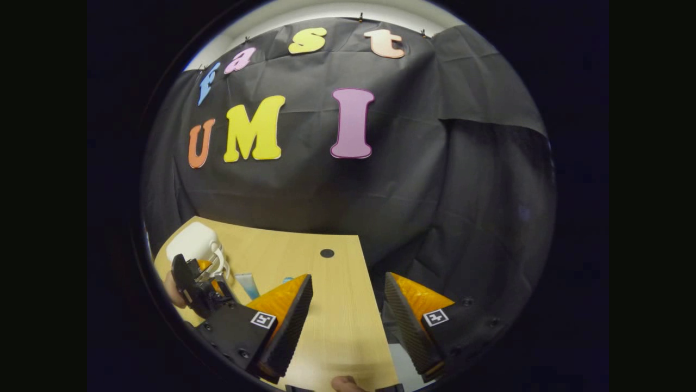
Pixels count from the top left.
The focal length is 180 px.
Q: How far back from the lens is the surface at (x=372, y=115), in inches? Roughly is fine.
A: 24 in
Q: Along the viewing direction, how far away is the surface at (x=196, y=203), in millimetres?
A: 760 mm
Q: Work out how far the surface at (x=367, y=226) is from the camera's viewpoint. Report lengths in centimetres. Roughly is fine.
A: 83 cm
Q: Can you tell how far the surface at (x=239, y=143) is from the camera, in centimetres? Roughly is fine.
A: 64 cm
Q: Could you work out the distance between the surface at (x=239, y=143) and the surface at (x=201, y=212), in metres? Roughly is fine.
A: 0.52 m
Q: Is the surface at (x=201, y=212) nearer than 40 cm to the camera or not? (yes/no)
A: no
